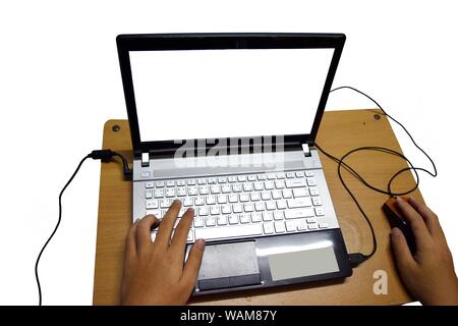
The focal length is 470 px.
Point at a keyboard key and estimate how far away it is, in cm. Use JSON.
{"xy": [228, 231], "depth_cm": 72.2}
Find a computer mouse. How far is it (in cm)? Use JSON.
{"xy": [399, 221], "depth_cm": 75.1}
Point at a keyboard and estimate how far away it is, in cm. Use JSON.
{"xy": [241, 205], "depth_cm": 74.5}
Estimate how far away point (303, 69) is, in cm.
68.9
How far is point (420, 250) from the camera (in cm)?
71.1
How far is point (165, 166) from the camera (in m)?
0.769
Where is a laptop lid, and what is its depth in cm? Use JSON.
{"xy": [226, 88], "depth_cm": 70.1}
